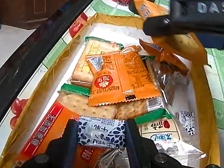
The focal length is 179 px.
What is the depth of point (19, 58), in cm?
24.3
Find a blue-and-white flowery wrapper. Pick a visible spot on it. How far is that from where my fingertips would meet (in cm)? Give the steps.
Where the fingertips would meet: at (101, 123), depth: about 13.1 cm
Blue-and-white flowery wrapper: at (101, 133), depth: about 11.6 cm
Ahead = object depth - fingertip depth = 11.6 - 13.1 = -1.5 cm
Right of the fingertips: about 0.1 cm
Down from the fingertips: about 0.3 cm
Total distance = sqrt(ahead^2 + right^2 + down^2) = sqrt((-1.5)^2 + 0.1^2 + 0.3^2) = 1.5 cm
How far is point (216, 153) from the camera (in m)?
0.14
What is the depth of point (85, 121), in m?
0.12
